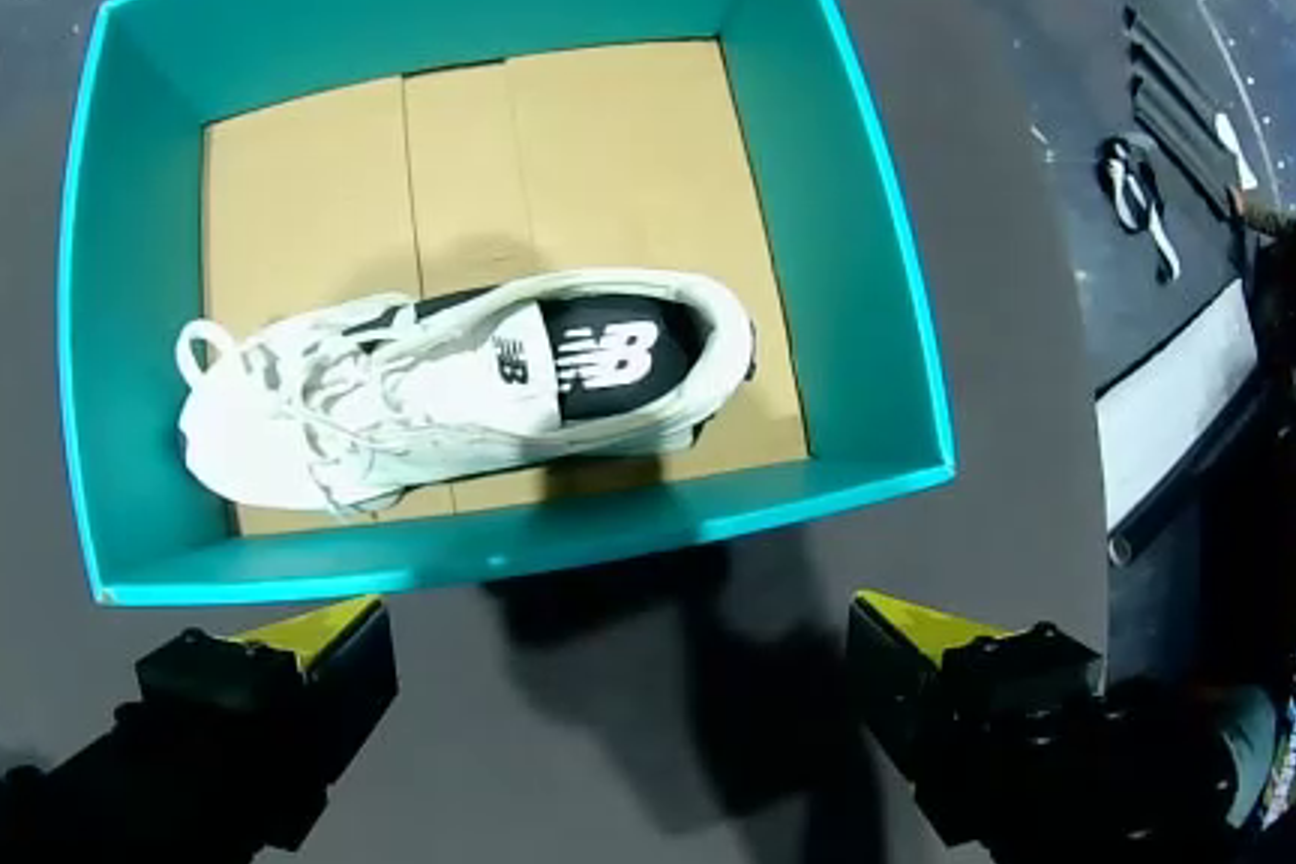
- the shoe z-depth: 10.3 in.
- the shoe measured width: 3.0 in.
